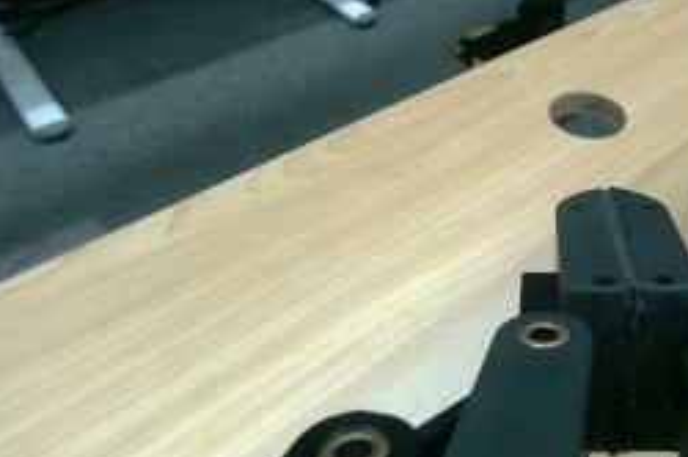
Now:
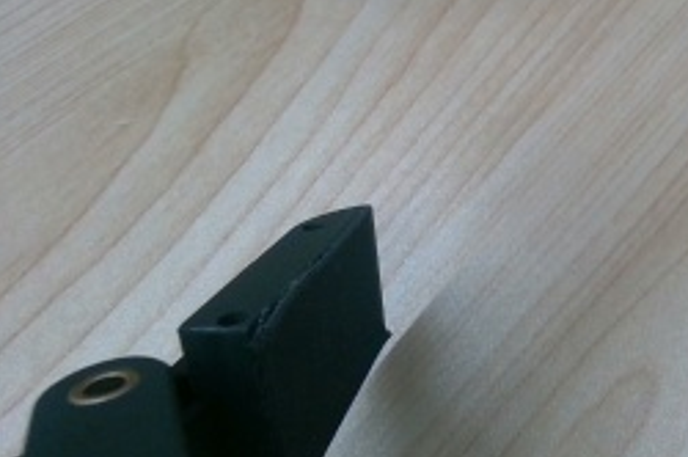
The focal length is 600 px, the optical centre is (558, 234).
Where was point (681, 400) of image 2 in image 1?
out of view
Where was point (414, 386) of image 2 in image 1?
out of view
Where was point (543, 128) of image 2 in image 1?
out of view
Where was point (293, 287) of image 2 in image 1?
on the gripper
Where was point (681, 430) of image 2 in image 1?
out of view
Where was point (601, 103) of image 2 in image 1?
out of view
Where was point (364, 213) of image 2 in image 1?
on the gripper
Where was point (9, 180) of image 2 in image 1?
out of view
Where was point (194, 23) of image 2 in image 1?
out of view
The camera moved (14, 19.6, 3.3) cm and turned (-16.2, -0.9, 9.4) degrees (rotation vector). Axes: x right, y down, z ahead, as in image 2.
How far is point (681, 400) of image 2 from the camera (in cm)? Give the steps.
In image 1: out of view, so can't triangulate
Depth by eye ≈ 10.3 cm
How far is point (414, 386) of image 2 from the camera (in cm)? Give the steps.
In image 1: out of view, so can't triangulate
Depth by eye ≈ 10.4 cm
